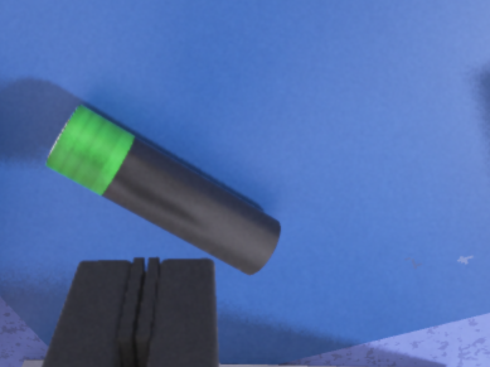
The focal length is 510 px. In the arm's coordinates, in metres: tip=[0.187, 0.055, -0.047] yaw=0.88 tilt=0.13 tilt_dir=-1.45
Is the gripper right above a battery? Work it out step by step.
Battery: at (163, 192)
Where the gripper would land: (166, 223)
Error right in the picture ≈ -0.001 m
Error up in the picture ≈ 0.007 m
Picture right, in the arm's axes = (cos(yaw), sin(yaw)) = (cos(0.88), sin(0.88)) = (0.637, 0.771)
Picture up, in the arm's axes = (-sin(yaw), cos(yaw)) = (-0.771, 0.637)
Move = error right × picture right + error up × picture up = -0.001 × (0.637, 0.771) + 0.007 × (-0.771, 0.637) = (-0.006, 0.004) m
New position = tip + move = (0.187, 0.055) + (-0.006, 0.004) = (0.181, 0.059) m
Length of the move = √((-0.006)² + 0.004²) = 0.007 m
Lined up (within 0.02 m)? 0.007 < 0.02, so yes
